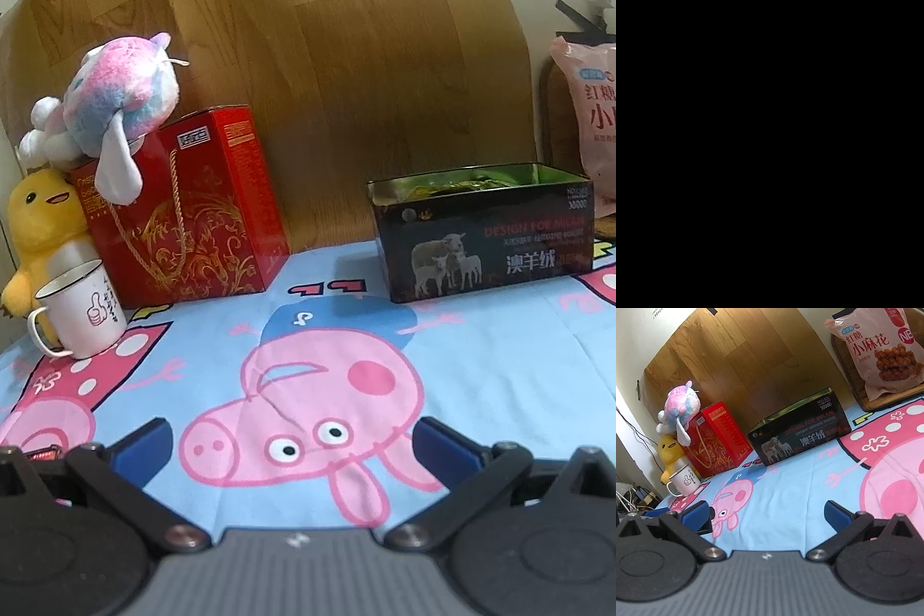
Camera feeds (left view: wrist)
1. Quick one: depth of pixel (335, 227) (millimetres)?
About 506 mm from the camera.
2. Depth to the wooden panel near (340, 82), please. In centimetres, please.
That's 40.1 cm.
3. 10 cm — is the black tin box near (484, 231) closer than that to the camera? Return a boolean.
false
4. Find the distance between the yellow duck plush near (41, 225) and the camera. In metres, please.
I'd estimate 0.367 m.
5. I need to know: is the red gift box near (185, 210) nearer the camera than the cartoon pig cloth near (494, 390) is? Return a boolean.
false
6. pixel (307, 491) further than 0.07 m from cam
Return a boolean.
true
